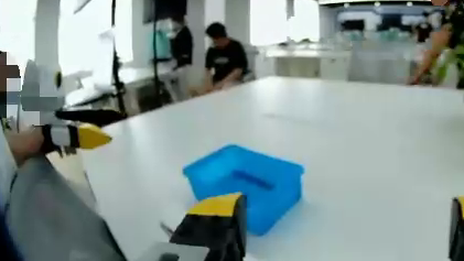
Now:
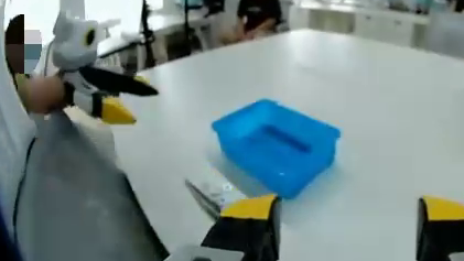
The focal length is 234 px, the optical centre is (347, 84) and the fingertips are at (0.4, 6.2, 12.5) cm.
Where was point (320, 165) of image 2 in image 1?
[287, 201]
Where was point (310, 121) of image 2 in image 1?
[275, 161]
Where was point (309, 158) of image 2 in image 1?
[276, 195]
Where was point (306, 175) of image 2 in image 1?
[275, 212]
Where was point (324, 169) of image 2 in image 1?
[292, 205]
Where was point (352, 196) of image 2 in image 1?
[321, 228]
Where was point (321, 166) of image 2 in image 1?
[288, 203]
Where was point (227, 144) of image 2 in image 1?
[198, 188]
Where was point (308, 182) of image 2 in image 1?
[276, 218]
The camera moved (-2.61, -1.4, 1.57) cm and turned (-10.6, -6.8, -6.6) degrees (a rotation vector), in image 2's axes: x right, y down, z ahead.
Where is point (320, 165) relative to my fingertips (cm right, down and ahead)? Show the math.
Match in image 1: (287, 201)
Lens distortion: too large to triangulate
Depth by eye ~ 30.4 cm
Right of the camera ~ -3.7 cm
Down from the camera ~ 11.0 cm
Offset = (right, down, depth) - fingertips = (-3.7, 11.0, 30.4) - (0.4, 6.2, 12.5) = (-4.1, 4.8, 17.9) cm
Between the fingers? no
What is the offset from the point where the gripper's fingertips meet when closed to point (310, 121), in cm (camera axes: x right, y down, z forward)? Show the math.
Match in image 1: (275, 161)
Lens distortion: too large to triangulate
Depth by eye ~ 35.9 cm
Right of the camera = (x - centre x) * depth / focal length = (310 - 347) * 35.9 / 234 = -5.7 cm
Down from the camera = (y - centre y) * depth / focal length = (121 - 84) * 35.9 / 234 = 5.7 cm
Offset = (right, down, depth) - fingertips = (-5.7, 5.7, 35.9) - (0.4, 6.2, 12.5) = (-6.1, -0.5, 23.4) cm
Between the fingers? no
